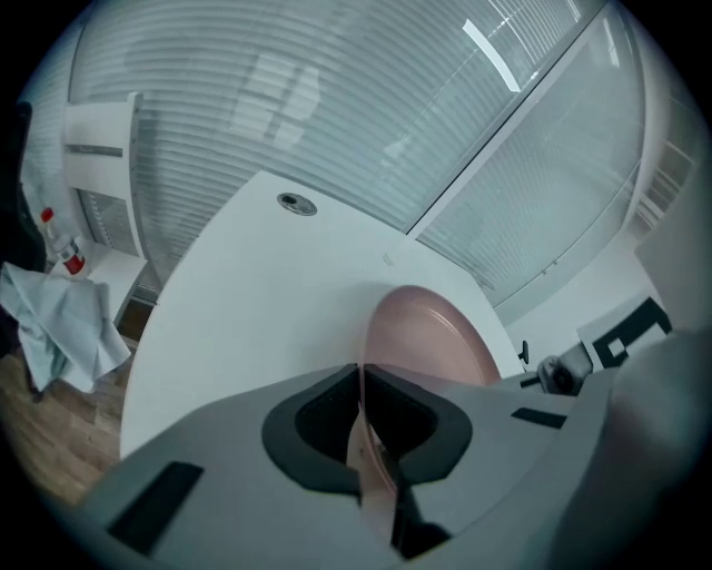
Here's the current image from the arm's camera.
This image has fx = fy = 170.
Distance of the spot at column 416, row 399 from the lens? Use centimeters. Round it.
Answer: 6
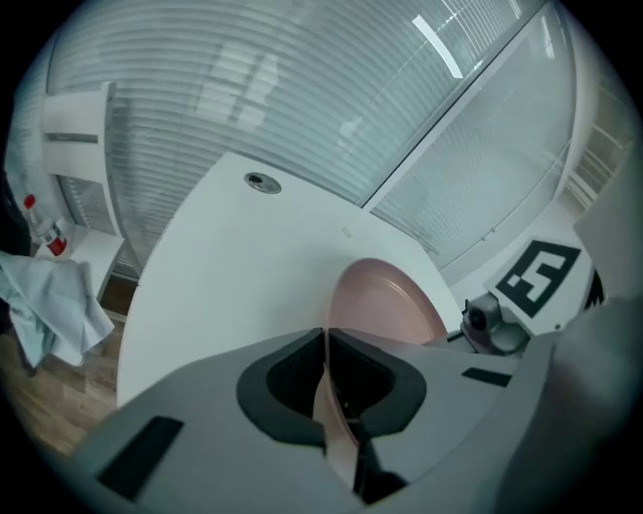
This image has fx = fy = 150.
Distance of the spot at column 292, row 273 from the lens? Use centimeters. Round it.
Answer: 16
